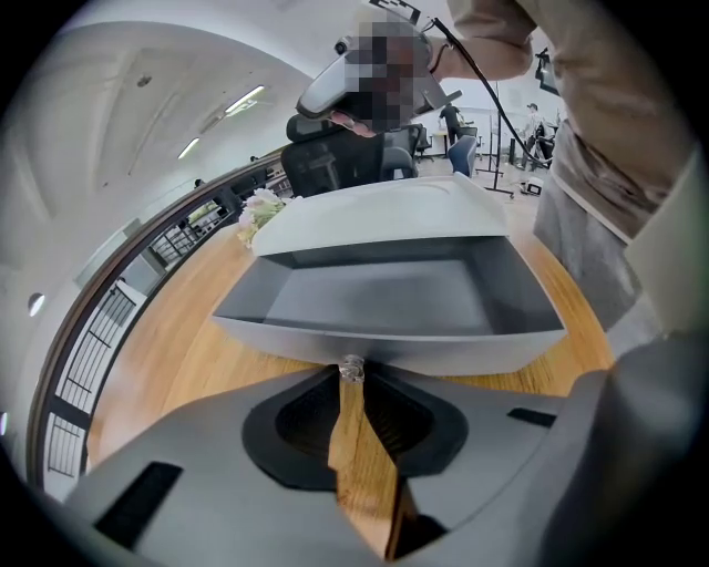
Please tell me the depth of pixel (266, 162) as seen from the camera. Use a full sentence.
Pixel (266, 162) sits 1054 mm from the camera.

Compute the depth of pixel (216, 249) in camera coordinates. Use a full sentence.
The camera sees pixel (216, 249) at a depth of 453 mm.

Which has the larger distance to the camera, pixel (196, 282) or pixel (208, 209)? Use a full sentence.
For pixel (196, 282) versus pixel (208, 209), the deeper object is pixel (208, 209).

